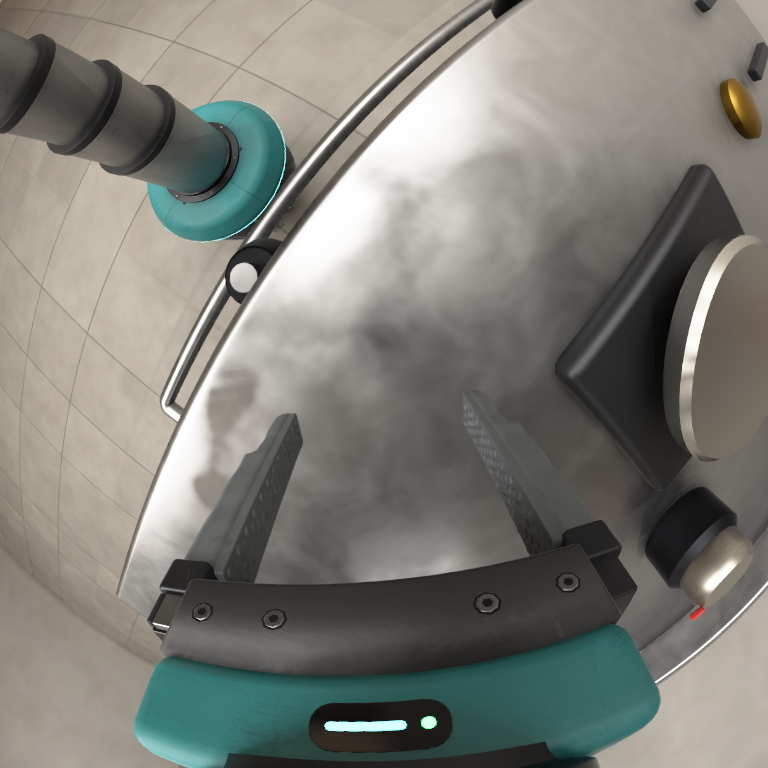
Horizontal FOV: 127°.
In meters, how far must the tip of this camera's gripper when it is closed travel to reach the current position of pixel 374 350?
0.060

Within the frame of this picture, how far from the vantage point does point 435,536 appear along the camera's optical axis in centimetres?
26.7

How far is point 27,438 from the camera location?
4.042 ft

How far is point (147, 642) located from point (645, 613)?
352.3 cm

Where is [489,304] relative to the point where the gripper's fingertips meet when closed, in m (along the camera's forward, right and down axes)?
(0.038, 0.067, -0.066)

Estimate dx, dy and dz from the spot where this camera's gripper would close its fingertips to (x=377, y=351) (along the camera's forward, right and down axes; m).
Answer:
(0.046, -0.003, -0.037)

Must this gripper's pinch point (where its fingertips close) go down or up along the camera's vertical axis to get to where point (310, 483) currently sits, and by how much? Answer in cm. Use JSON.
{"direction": "down", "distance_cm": 5.7}

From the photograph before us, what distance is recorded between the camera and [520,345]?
0.703 ft

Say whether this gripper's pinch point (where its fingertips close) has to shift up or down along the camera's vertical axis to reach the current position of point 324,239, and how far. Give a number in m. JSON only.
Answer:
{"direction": "up", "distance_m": 0.102}

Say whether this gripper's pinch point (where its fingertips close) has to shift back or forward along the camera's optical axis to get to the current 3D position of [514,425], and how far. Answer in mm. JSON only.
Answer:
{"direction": "back", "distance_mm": 43}

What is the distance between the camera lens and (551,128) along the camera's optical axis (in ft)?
0.540

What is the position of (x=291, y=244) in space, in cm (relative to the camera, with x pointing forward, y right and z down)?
(19.0, -5.5, -8.4)

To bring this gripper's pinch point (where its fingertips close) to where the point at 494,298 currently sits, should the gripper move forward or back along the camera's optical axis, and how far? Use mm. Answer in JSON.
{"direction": "forward", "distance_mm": 36}

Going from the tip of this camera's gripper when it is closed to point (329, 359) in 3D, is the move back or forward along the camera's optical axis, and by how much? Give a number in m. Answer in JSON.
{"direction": "forward", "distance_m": 0.047}

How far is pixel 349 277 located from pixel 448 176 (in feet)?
0.285

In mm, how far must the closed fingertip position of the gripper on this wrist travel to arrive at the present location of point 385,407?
59

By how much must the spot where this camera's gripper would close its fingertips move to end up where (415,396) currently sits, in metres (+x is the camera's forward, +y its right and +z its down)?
(0.057, 0.022, -0.009)

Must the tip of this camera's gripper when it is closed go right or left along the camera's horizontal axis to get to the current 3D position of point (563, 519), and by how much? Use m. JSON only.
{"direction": "right", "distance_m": 0.047}

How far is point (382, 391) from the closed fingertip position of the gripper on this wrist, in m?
0.056

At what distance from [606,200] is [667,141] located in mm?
101
